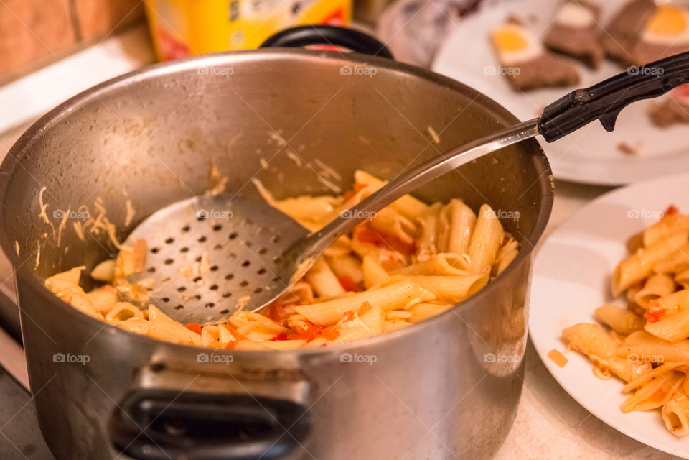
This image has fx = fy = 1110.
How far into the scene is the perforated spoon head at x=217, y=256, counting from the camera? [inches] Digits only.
21.0
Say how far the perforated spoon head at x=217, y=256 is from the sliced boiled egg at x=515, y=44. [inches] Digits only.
10.6
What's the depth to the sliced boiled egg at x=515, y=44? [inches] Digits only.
27.5
